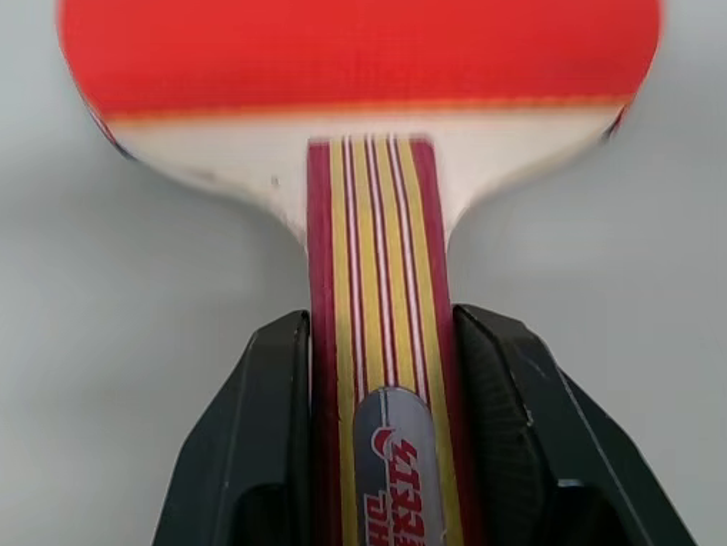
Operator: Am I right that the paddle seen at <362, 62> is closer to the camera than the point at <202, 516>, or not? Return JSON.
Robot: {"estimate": false}
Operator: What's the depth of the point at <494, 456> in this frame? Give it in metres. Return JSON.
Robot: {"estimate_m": 0.073}
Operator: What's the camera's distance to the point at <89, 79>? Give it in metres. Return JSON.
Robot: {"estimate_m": 0.106}
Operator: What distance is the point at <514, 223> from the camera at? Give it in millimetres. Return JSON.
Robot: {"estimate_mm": 126}
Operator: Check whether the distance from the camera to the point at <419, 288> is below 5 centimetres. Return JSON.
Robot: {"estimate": false}
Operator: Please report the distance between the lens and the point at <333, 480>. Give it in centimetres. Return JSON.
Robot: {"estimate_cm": 7.6}
